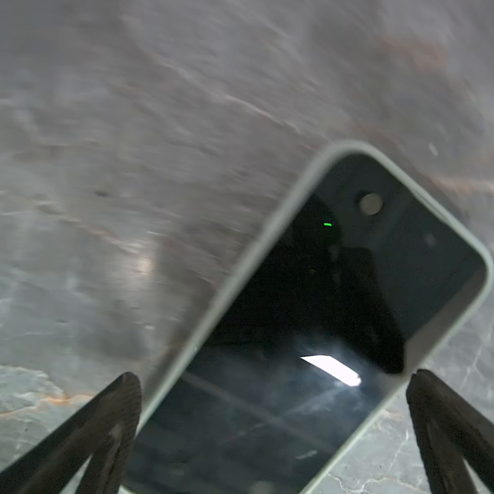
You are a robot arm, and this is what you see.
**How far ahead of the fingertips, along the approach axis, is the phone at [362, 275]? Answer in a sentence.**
For the fingertips to be even with the phone, the arm must advance 2.4 cm.

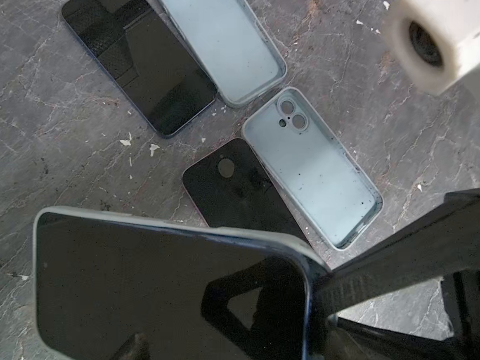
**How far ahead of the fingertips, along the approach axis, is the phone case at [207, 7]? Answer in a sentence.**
For the fingertips to be even with the phone case at [207, 7], the arm must advance 27.3 cm.

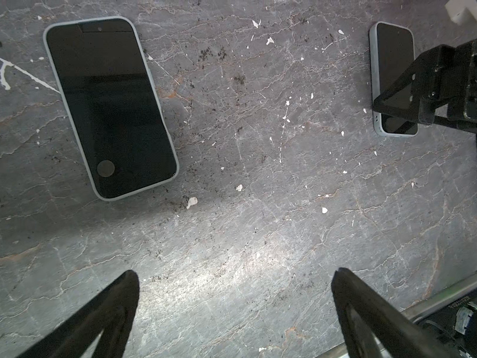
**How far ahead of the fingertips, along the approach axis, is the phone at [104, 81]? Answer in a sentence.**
For the fingertips to be even with the phone at [104, 81], the arm must advance 13.2 cm.

